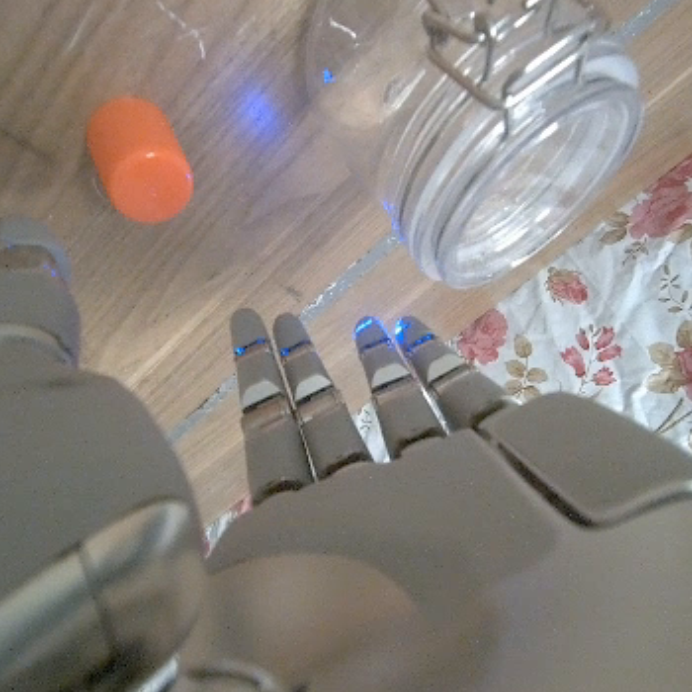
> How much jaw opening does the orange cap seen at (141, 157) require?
0.025 metres
